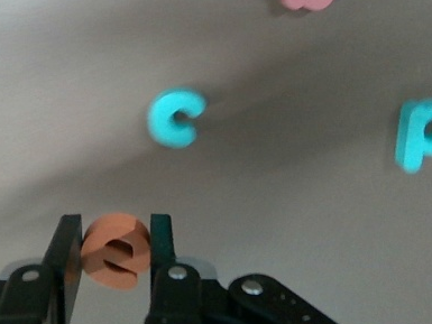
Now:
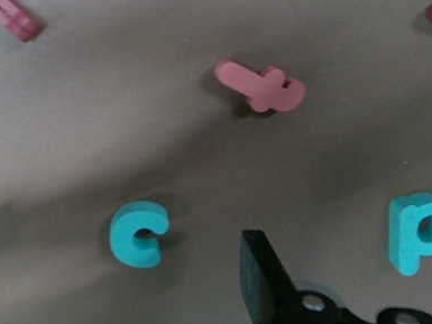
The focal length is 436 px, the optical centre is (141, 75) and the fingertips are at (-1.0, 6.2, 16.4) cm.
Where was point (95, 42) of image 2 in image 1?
out of view
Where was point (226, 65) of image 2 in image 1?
out of view
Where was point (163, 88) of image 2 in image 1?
out of view
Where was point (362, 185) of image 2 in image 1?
[379, 86]
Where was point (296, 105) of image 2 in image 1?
[327, 6]
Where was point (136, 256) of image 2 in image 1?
[171, 134]
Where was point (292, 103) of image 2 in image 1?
[323, 4]
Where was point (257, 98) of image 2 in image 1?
out of view
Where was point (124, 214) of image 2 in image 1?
[163, 97]
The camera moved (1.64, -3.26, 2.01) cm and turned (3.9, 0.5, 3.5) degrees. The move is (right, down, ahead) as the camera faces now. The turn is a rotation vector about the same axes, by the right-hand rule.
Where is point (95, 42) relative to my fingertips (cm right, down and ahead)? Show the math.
Same point in image 1: out of view, so can't triangulate
Estimated depth ~ 16.0 cm
Right of the camera = (x - centre x) * depth / focal length = (95 - 141) * 16.0 / 436 = -1.7 cm
Down from the camera = (y - centre y) * depth / focal length = (42 - 75) * 16.0 / 436 = -1.2 cm
From the fingertips = (right, down, depth) - fingertips = (-1.7, -1.2, 16.0) - (-1.0, 6.2, 16.4) = (-0.7, -7.4, -0.4) cm
Would closing now pinch that exact spot? no
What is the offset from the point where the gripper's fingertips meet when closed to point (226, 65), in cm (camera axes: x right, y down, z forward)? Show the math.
Same point in image 1: out of view, so can't triangulate
Estimated depth ~ 15.7 cm
Right of the camera = (x - centre x) * depth / focal length = (226 - 141) * 15.7 / 436 = 3.1 cm
Down from the camera = (y - centre y) * depth / focal length = (65 - 75) * 15.7 / 436 = -0.4 cm
From the fingertips = (right, down, depth) - fingertips = (3.1, -0.4, 15.7) - (-1.0, 6.2, 16.4) = (4.1, -6.6, -0.7) cm
Would closing now pinch that exact spot? no
